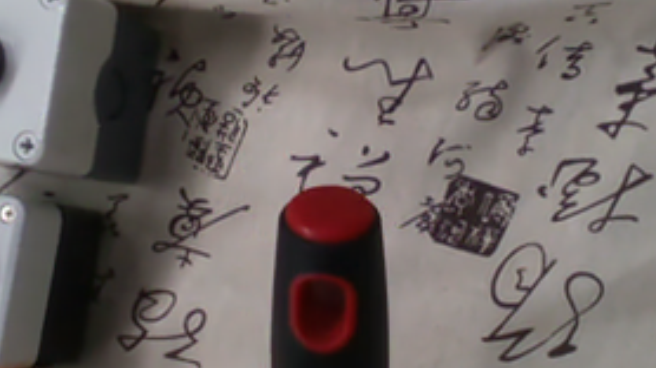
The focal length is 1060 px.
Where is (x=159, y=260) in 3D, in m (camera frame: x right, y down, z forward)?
(-0.076, 0.035, 0.484)

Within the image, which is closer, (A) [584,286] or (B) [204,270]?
(A) [584,286]

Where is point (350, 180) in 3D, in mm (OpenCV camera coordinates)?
(10, -2, 459)

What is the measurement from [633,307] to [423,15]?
14.3 centimetres

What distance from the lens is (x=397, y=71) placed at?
1.517 feet

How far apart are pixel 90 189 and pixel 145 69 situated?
6.2cm

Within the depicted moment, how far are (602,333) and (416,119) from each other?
0.383 feet

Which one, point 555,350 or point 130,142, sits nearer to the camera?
point 555,350

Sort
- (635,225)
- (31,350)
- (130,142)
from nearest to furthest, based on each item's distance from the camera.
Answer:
(635,225) → (31,350) → (130,142)

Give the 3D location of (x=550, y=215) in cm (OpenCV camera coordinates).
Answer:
(9.1, 1.3, 43.2)

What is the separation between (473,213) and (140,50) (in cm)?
16.5

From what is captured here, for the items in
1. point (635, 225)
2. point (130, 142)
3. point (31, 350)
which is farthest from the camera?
point (130, 142)

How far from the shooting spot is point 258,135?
47.3cm

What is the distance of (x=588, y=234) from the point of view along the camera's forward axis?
0.42 m

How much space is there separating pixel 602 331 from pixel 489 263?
0.172ft

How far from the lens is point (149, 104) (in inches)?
19.44

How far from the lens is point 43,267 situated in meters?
0.45

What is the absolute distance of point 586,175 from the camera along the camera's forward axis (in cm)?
43.1

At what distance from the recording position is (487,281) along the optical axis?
0.44 metres

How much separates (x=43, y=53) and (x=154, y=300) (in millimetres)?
125

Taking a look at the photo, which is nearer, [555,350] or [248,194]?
[555,350]

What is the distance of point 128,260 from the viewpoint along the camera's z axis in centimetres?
48.9

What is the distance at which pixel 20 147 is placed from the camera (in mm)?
419
